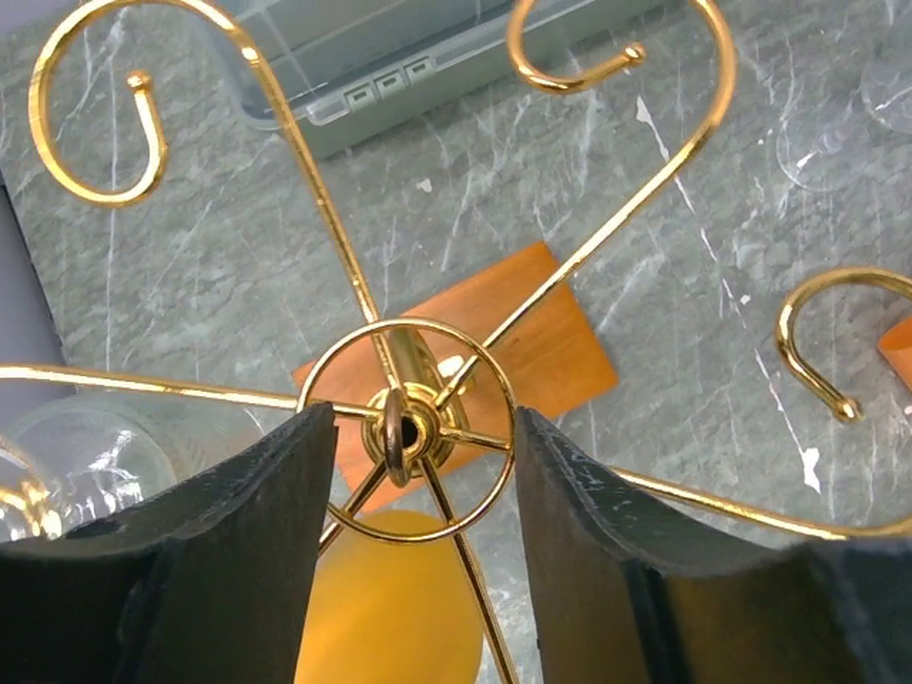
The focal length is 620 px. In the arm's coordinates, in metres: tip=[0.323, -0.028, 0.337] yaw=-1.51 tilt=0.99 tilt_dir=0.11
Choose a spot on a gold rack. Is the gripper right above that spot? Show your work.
Gold rack: pixel (425, 409)
Where the gripper would land: (422, 418)
Gap right in the picture ≈ 0.000 m
Gap up in the picture ≈ 0.002 m
Picture right, in the arm's axes = (cos(yaw), sin(yaw)) = (cos(-1.51), sin(-1.51)) = (0.061, -0.998)
Picture up, in the arm's axes = (-sin(yaw), cos(yaw)) = (0.998, 0.061)
Move = gap right × picture right + gap up × picture up = 0.000 × (0.061, -0.998) + 0.002 × (0.998, 0.061) = (0.002, 0.000) m
New position = tip + move = (0.323, -0.028) + (0.002, 0.000) = (0.325, -0.028) m
Length of the move = √(0.002² + 0.000²) = 0.002 m
Lined up (within 0.02 m)? 0.002 < 0.02, so yes
